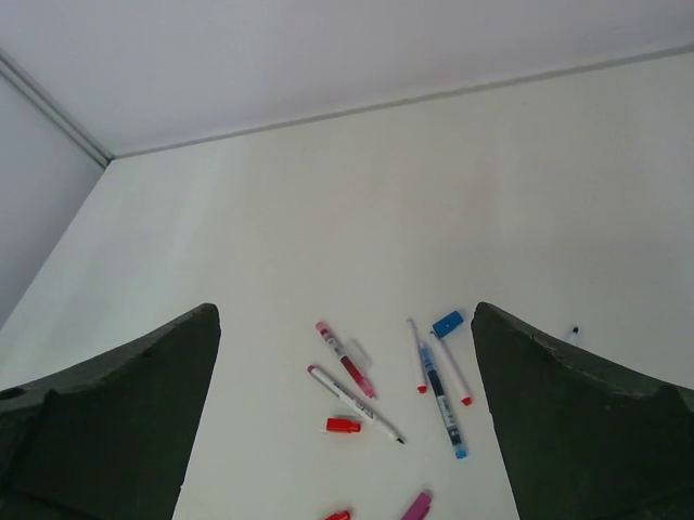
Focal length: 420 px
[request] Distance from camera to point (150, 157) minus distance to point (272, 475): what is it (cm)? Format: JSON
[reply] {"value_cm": 46.0}
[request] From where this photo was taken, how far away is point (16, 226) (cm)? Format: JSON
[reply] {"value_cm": 82.5}
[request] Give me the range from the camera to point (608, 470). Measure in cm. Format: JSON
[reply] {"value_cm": 7.2}
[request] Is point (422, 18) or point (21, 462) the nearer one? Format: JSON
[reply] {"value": "point (21, 462)"}
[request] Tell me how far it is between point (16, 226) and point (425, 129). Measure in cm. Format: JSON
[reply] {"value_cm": 80.3}
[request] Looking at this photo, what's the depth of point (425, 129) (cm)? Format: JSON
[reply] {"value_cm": 64.6}
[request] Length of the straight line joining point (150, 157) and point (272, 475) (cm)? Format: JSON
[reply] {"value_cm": 72.3}
